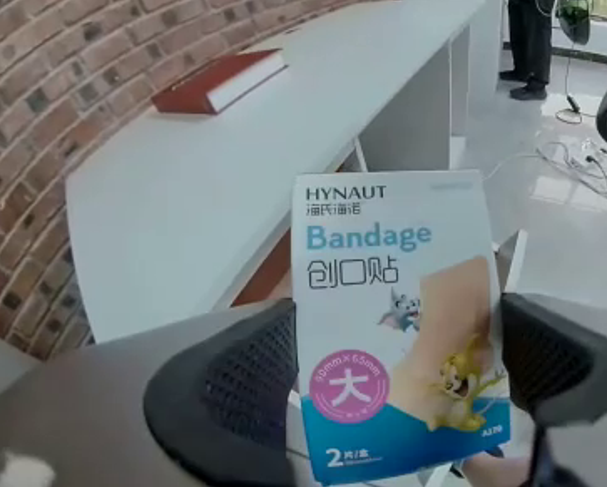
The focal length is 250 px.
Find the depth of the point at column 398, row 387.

85 mm

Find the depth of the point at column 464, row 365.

81 mm

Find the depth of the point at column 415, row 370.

84 mm

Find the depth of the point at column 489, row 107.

1106 mm

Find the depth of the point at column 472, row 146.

1021 mm

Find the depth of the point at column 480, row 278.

83 mm

